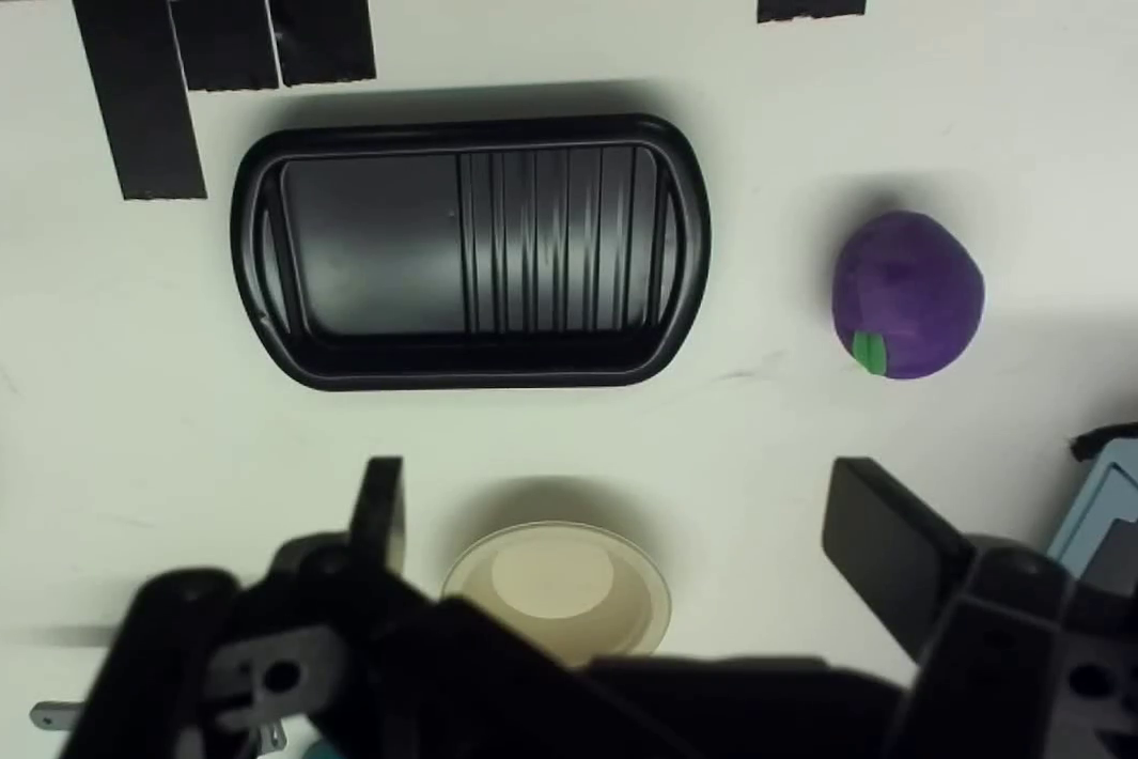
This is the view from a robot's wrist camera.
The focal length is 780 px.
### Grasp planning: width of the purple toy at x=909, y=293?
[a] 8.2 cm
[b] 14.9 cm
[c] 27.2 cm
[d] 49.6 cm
a

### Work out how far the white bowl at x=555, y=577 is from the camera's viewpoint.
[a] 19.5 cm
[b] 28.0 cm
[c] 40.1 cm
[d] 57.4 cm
d

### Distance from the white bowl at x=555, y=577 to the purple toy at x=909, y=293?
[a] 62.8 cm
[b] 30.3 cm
b

